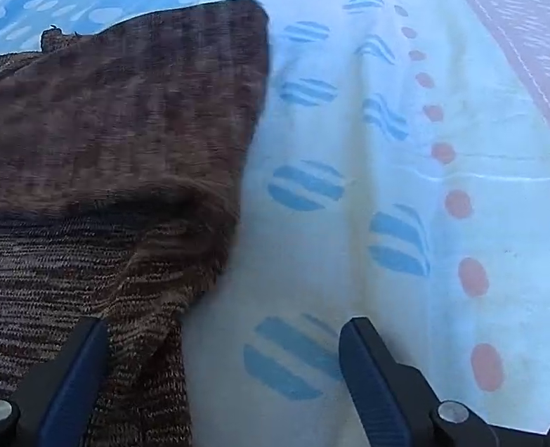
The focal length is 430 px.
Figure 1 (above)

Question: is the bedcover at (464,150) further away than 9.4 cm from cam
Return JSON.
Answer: {"value": true}

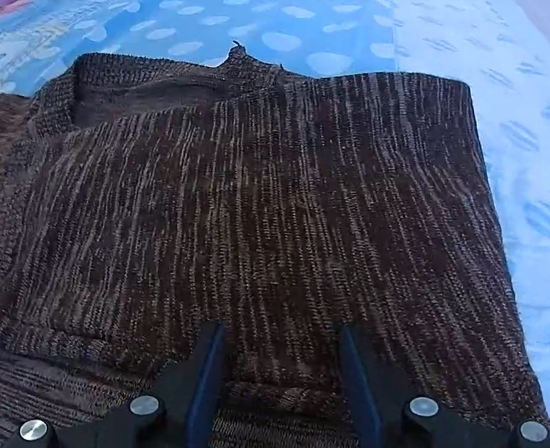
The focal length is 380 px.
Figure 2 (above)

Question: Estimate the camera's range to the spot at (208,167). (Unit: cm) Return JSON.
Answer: {"value_cm": 16.7}

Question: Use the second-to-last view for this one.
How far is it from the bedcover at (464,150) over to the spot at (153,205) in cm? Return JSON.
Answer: {"value_cm": 13.1}

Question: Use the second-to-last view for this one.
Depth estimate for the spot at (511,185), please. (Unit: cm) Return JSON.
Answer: {"value_cm": 15.8}

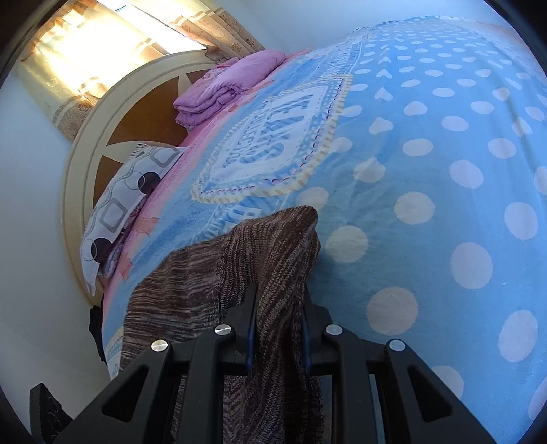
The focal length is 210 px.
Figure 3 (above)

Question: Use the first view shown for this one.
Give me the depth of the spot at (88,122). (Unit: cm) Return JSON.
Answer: {"value_cm": 19.5}

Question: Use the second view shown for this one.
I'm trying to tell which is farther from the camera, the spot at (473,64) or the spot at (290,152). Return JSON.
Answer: {"value": "spot at (473,64)"}

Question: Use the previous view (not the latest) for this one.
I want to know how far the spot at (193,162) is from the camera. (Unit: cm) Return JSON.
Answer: {"value_cm": 16.9}

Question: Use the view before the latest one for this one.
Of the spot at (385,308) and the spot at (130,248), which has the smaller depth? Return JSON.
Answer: {"value": "spot at (385,308)"}

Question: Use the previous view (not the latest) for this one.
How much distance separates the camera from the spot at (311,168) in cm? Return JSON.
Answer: {"value_cm": 16.4}

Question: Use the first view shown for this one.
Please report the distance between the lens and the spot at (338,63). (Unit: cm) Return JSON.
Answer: {"value_cm": 23.2}

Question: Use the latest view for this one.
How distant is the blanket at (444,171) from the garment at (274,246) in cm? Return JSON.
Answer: {"value_cm": 14.1}

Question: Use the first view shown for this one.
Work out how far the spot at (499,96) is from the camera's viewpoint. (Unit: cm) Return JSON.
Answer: {"value_cm": 19.9}

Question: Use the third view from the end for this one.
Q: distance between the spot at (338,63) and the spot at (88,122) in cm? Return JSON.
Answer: {"value_cm": 14.0}

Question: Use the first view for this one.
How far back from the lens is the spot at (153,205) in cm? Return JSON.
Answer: {"value_cm": 15.5}

